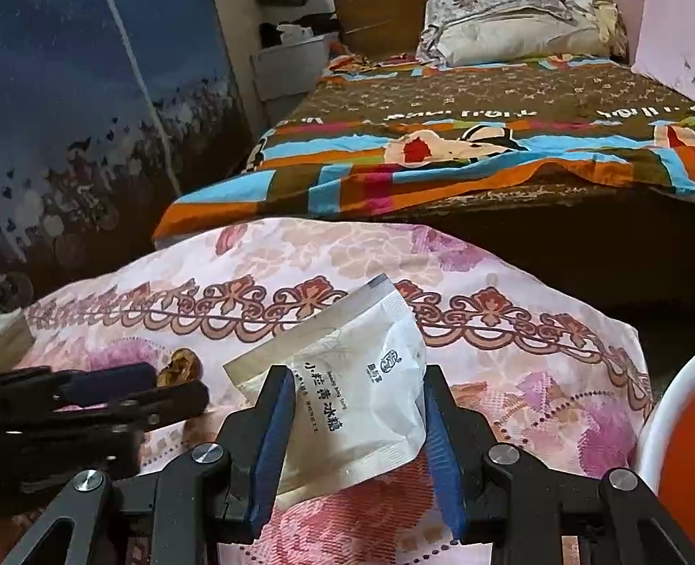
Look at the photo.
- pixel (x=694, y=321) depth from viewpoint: 54 centimetres.
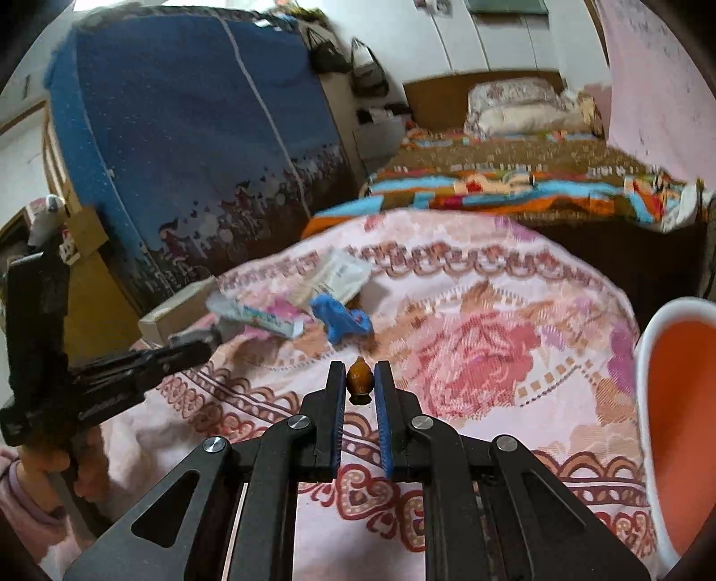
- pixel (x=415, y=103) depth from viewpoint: 187 centimetres.
